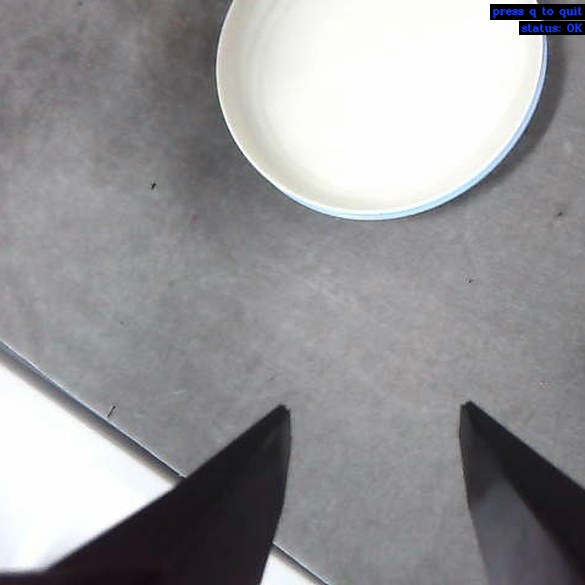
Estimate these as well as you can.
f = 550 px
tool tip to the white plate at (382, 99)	283 mm.
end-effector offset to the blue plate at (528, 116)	Right by 88 mm, up by 51 mm and forward by 225 mm.
